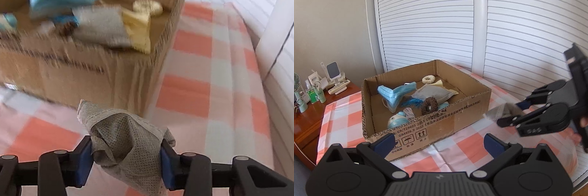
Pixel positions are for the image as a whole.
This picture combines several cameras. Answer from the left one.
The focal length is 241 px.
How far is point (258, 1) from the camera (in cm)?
39.1
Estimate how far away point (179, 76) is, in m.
0.28
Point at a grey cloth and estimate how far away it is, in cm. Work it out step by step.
Pixel: (129, 150)
Edge pixels: (112, 176), (138, 116)
Span in pixels = sqrt((138 - 112)**2 + (176 - 116)**2) = 65 px
Physical span ~ 3.9 cm
Distance = focal length * physical span / span in pixels = 241 * 3.9 / 65 = 14.5 cm
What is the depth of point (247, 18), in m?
0.43
